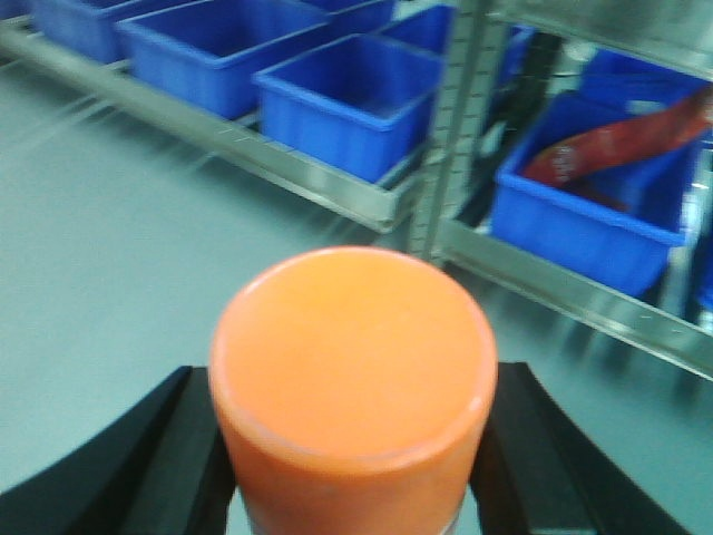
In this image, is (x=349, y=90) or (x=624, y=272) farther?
(x=349, y=90)

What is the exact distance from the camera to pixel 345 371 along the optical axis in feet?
0.315

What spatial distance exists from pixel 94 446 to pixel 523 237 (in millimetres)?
1192

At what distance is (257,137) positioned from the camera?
4.765ft

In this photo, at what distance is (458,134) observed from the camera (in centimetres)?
113.2

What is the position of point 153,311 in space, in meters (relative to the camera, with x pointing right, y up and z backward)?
(-0.477, -0.172, -1.384)

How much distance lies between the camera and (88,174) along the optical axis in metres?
1.745

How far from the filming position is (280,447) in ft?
0.282

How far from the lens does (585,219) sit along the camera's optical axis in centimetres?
111.7

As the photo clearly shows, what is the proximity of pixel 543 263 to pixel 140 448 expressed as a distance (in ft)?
3.881

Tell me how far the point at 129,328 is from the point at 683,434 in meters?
1.302

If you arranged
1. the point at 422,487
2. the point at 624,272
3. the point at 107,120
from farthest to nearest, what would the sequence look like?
the point at 107,120
the point at 624,272
the point at 422,487

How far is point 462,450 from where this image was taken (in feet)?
0.302

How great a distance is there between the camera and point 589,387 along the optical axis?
1.304 metres

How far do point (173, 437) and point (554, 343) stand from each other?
1.416 metres

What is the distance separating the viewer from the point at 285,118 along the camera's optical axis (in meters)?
1.378

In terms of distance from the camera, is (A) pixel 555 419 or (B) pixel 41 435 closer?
(A) pixel 555 419

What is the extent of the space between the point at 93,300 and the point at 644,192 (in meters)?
1.420

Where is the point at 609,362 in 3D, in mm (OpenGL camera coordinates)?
(653, -295, -1359)

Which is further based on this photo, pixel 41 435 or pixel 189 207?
pixel 189 207

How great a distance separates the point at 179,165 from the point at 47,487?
5.928ft

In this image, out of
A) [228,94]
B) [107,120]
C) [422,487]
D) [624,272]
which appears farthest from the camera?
[107,120]

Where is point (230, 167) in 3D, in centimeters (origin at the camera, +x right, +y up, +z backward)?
(-37.0, 24.5, -179.3)
